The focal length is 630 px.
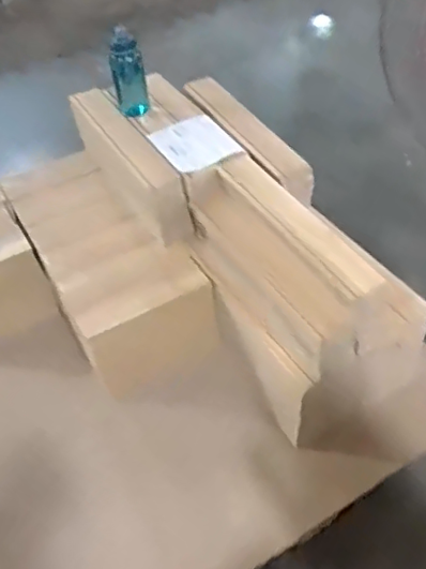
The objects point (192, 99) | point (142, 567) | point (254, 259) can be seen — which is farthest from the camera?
point (192, 99)

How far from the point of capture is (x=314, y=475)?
1.420 metres

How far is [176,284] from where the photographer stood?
153.9 centimetres

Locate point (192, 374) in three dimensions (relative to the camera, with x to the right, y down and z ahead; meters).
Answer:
(-0.048, 0.212, 1.515)

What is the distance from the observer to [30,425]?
1489mm

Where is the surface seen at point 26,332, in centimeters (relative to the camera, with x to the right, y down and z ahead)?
(-44.2, 11.2, 153.3)

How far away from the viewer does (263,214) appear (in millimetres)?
1466

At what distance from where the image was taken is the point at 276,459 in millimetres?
1427

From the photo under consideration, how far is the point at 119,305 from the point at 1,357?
0.292 meters

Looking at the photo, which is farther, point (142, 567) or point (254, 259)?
point (254, 259)

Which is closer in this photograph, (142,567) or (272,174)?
(142,567)

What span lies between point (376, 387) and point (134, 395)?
569 mm

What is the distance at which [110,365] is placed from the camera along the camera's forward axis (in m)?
1.522

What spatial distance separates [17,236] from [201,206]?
483mm

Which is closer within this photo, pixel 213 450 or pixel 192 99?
pixel 213 450

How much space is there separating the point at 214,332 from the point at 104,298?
28.3 cm

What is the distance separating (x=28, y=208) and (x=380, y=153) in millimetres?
1396

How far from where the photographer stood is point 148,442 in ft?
4.828

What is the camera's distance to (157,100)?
1.760 m

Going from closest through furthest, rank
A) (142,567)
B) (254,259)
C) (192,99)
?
(142,567)
(254,259)
(192,99)

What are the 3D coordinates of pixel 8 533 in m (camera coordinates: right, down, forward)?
(-0.427, 0.517, 1.380)

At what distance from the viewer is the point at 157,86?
1.784 metres

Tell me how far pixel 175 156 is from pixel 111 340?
46.9 cm
